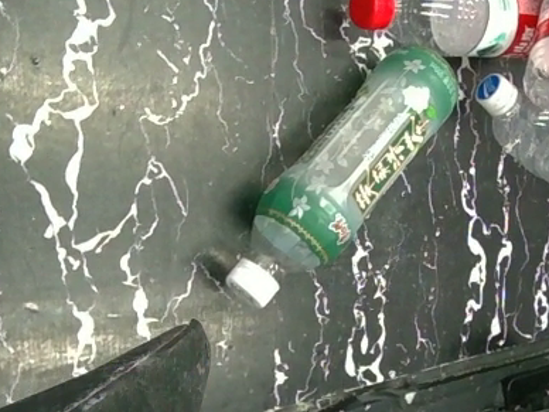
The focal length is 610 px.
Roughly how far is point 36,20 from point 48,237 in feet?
0.384

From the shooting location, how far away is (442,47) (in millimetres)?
465

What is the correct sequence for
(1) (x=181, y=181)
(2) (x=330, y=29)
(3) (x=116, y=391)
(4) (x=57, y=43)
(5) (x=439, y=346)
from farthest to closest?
(5) (x=439, y=346) → (2) (x=330, y=29) → (1) (x=181, y=181) → (4) (x=57, y=43) → (3) (x=116, y=391)

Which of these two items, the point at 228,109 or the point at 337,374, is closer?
the point at 228,109

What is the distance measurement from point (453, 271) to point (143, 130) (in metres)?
0.293

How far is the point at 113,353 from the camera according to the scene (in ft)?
1.270

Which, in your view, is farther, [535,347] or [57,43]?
[535,347]

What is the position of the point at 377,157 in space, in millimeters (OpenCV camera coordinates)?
(69, -32, 406)

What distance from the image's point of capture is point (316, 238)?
15.09 inches

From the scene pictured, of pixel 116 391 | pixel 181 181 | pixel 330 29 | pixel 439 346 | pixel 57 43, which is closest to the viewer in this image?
pixel 116 391

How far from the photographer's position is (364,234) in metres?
0.481

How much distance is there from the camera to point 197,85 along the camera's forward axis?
0.411 m

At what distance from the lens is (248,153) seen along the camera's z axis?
16.90 inches

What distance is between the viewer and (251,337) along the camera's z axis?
0.433 meters

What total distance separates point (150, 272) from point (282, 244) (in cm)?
8.3

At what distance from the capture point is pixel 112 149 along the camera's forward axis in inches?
15.18

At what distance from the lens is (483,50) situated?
48.1 centimetres

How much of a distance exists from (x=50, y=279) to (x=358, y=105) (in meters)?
0.220

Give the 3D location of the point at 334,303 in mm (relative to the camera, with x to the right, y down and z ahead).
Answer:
(47, 75, 467)

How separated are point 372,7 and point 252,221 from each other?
0.553ft

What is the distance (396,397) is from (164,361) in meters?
0.428

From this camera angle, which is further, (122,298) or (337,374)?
(337,374)

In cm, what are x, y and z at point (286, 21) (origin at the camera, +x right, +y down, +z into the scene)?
(1.0, -12.8, 44.2)
